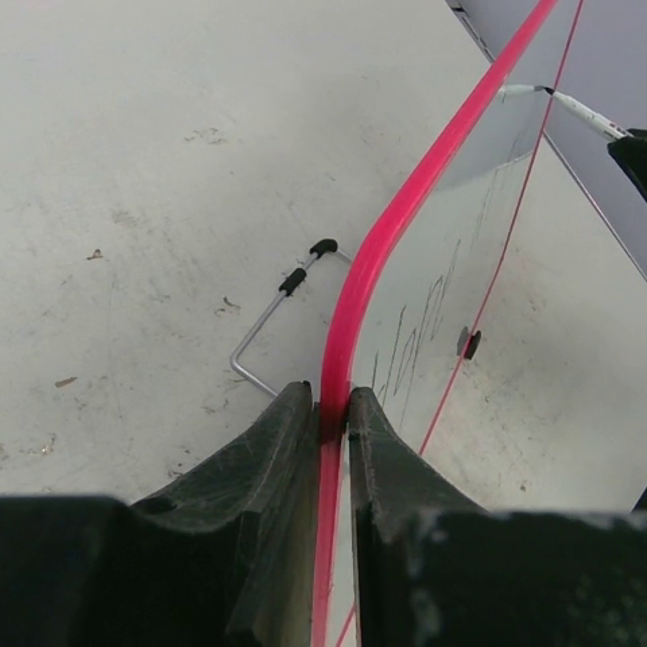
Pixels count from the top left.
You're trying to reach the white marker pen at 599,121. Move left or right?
right

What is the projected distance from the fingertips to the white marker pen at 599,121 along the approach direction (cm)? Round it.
25 centimetres

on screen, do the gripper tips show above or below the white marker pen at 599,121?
below

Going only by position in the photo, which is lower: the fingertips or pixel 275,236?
the fingertips

